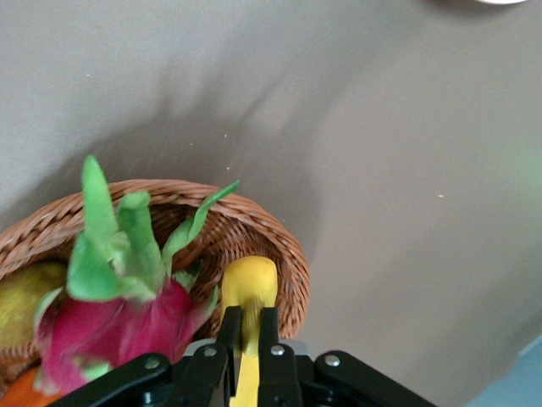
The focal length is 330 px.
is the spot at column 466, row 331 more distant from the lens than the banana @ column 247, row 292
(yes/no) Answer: Yes.
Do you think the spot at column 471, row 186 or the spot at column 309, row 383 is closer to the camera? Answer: The spot at column 309, row 383.
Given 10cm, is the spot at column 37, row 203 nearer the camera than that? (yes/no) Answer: No.
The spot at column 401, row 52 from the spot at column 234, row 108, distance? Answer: 14.8cm.
